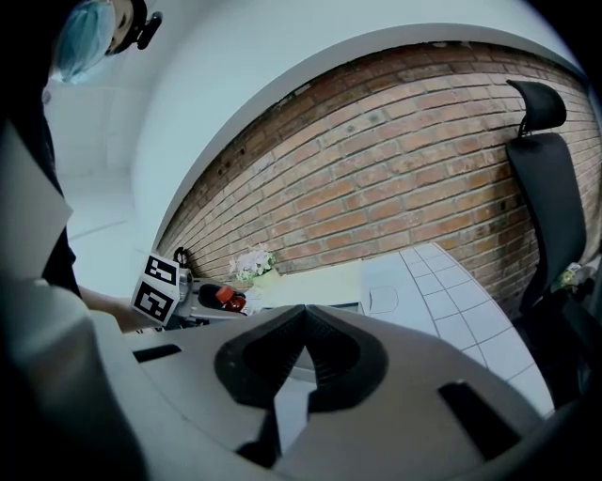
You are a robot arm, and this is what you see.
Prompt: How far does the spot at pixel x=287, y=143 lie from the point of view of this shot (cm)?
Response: 48.9 cm

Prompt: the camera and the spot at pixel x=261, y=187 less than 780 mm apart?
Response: yep

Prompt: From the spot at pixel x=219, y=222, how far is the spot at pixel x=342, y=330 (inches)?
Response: 35.2 in

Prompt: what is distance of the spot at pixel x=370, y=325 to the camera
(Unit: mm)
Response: 64 mm

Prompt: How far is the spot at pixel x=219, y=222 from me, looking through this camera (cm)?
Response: 77.2 cm

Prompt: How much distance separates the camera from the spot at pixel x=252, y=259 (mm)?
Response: 517 mm

